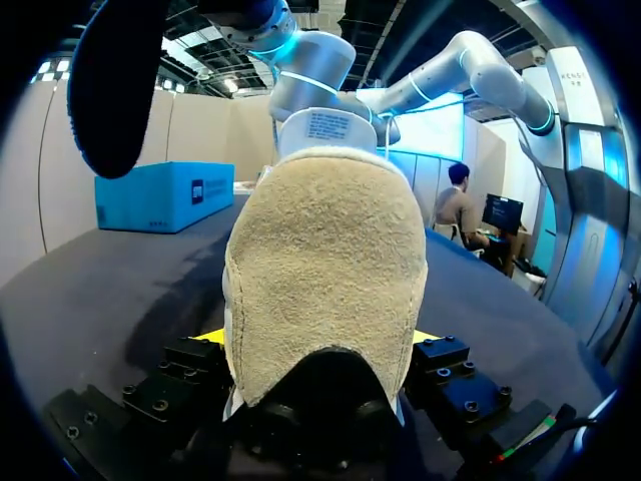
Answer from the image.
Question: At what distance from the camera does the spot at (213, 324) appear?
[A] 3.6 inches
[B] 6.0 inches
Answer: [B]

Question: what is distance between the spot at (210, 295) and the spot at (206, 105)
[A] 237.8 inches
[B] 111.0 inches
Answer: [B]

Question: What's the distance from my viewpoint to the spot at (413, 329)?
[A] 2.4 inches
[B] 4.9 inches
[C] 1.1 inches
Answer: [A]

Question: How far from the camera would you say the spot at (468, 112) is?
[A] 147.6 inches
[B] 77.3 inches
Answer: [B]

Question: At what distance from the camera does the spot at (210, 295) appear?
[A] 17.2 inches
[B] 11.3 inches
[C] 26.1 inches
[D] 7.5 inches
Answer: [D]

